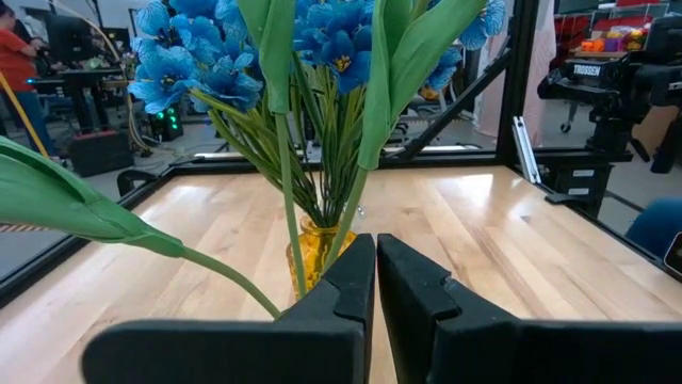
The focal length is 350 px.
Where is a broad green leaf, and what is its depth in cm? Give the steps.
Location: (432, 33)
Edge pixels: (405, 32), (438, 58)
Size in pixels = √((438 − 405)² + (58 − 32)²) = 42 px
Physical size ≈ 1.4 cm
Distance from the camera = focal length × physical size ÷ size in pixels = 350 × 1.4 ÷ 42 = 11.7 cm
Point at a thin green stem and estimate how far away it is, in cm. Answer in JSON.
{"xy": [280, 118], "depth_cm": 17.3}
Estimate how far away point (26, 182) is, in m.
0.085
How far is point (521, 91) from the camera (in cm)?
69.9
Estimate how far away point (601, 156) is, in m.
0.750
